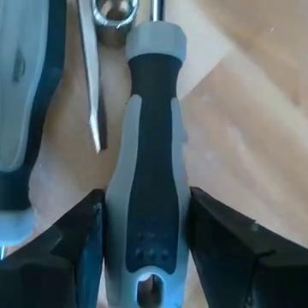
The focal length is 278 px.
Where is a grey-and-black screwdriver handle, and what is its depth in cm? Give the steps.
Pixel: (148, 172)
Edges: (145, 278), (149, 22)
Span in pixels = √((149 − 145)² + (278 − 22)²) = 256 px
True span ≈ 8.7 cm
Depth = focal length × true span / span in pixels = 278 × 8.7 / 256 = 9.4 cm
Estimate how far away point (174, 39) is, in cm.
10.0
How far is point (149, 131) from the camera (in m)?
0.094
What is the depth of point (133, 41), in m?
0.101
